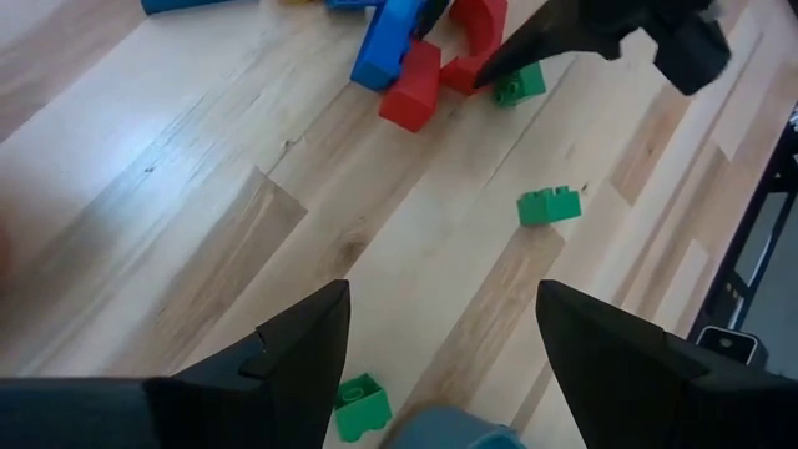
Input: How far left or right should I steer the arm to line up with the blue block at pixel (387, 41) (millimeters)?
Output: Left by 20 millimeters
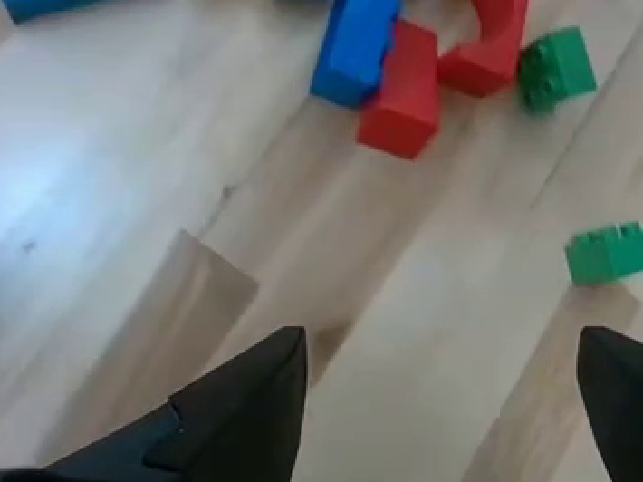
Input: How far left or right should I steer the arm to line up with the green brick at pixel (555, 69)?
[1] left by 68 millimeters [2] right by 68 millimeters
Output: 2
